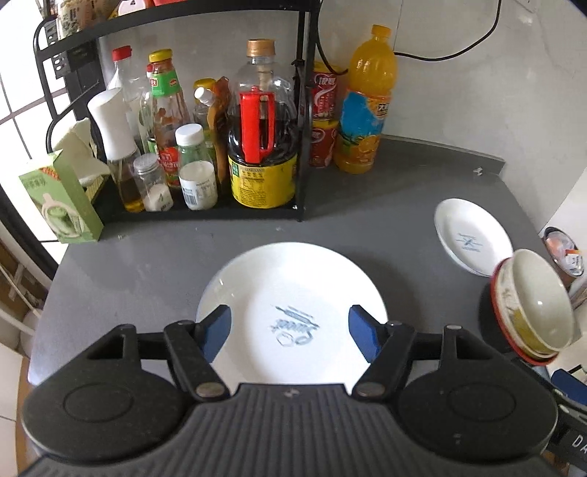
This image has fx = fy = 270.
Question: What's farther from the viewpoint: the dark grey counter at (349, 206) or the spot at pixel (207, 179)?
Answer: The dark grey counter at (349, 206) is farther.

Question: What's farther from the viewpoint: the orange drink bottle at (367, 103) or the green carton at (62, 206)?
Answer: The orange drink bottle is farther.

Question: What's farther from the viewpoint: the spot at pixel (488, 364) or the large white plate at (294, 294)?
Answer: The large white plate at (294, 294) is farther.

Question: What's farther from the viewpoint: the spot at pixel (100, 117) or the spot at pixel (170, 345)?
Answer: The spot at pixel (100, 117) is farther.

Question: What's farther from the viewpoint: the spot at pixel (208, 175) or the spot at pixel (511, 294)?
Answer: The spot at pixel (208, 175) is farther.

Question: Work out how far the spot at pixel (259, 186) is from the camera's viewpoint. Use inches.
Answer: Estimated at 14.7 inches.

